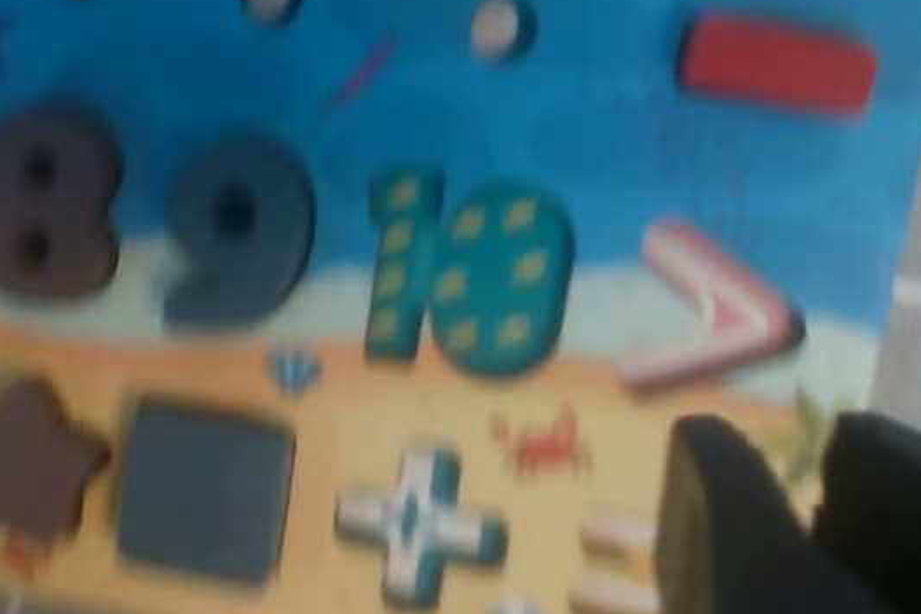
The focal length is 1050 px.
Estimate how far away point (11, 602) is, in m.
0.239
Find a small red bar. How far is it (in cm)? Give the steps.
Location: (745, 58)
Edges: (682, 47), (875, 81)
Span in pixels = sqrt((875 - 682)^2 + (81 - 47)^2) = 196 px
True span ≈ 3.5 cm
Depth = focal length * true span / span in pixels = 1050 * 3.5 / 196 = 18.8 cm
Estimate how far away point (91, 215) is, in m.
0.213
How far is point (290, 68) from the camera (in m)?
0.209
